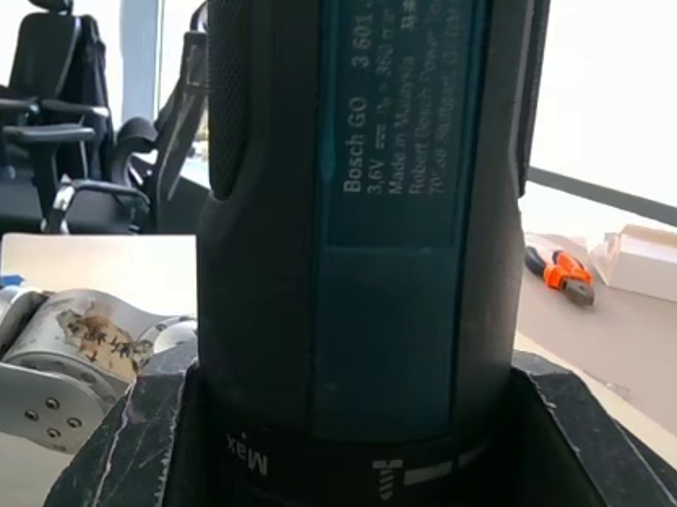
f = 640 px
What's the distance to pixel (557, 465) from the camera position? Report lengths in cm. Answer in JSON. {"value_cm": 6.6}
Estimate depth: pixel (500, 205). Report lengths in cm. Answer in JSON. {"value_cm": 6.6}
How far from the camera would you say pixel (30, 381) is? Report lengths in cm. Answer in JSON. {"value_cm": 24.1}
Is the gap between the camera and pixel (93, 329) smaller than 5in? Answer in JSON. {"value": false}
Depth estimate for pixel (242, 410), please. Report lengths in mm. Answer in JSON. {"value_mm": 70}
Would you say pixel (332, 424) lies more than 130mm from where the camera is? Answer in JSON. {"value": false}
